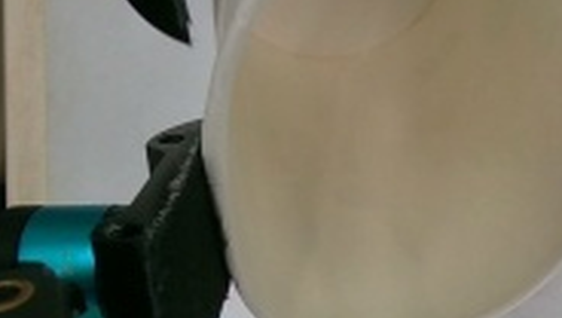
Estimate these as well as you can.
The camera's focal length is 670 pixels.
What is the depth value of point column 337, row 35? Measure in cm. Roughly is fine. Number only.
=> 14
Give the depth of point column 450, row 197 relative to the camera. Measure in cm. Roughly is fine. Number only.
=> 11
Work out how far point column 459, row 212 is from the camera's viewpoint. Measure in cm. Roughly is fine. Number only.
=> 11
Need the camera-distance difference: point column 310, row 25 minus point column 490, row 209. Measure in cm. Roughly is fine. Number only.
=> 3
